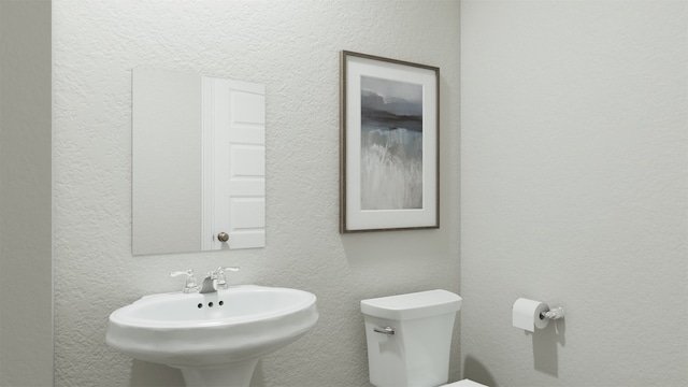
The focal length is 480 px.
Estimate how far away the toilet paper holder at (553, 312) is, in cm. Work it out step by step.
Endpoints: (540, 316), (564, 311)
Actual span ~ 9.7 cm
Span in the image = sqrt((564 - 540)**2 + (316 - 311)**2) = 25 px
Depth = focal length * actual span / span in the image = 480 * 9.7 / 25 = 186.2 cm
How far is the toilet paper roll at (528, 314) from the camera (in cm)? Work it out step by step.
Endpoints: (512, 320), (549, 320)
Actual span ~ 15.0 cm
Span in the image = 549 - 512 = 37 px
Depth = focal length * actual span / span in the image = 480 * 15.0 / 37 = 194.6 cm
